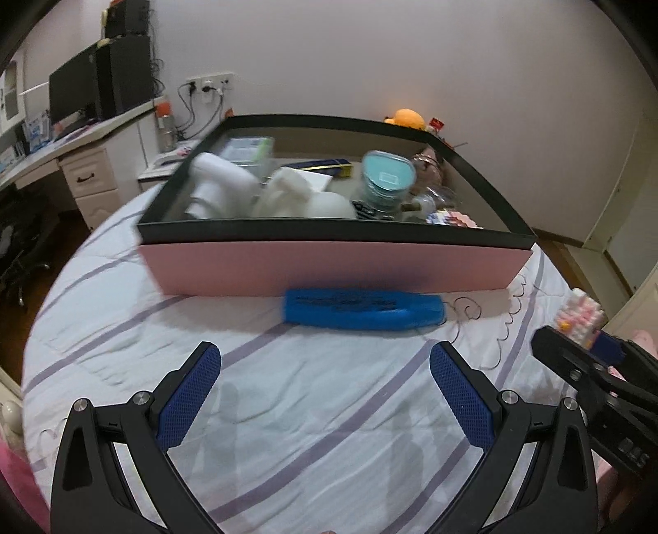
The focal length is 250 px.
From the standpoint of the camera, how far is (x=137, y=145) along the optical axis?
777 millimetres

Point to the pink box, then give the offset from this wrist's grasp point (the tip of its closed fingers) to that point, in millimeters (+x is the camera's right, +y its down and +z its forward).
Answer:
[329,267], offset (4, -37, 14)

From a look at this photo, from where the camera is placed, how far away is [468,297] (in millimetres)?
174

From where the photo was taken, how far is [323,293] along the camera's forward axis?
0.15 meters

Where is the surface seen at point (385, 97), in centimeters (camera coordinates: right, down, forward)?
(30.4, -84.5, 100.1)

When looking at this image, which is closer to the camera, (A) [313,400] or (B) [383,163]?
(A) [313,400]

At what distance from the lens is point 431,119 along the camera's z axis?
1.07 m

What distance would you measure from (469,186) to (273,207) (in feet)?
0.69

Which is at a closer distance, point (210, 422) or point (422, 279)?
point (210, 422)

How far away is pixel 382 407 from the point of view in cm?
11.8

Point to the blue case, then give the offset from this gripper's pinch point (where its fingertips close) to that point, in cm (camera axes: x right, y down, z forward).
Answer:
(362, 309), offset (2.4, -1.2, 1.7)

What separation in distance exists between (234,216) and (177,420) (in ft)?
0.48

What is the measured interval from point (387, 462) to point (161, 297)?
17.1 cm

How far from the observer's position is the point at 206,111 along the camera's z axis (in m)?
0.98

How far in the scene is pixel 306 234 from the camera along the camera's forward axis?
12.8cm

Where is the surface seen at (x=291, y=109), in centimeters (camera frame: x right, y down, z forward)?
(-14.9, -77.7, 103.5)

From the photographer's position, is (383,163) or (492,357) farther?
(383,163)

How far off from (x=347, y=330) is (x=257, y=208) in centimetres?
9.5

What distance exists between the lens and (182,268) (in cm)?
13.5
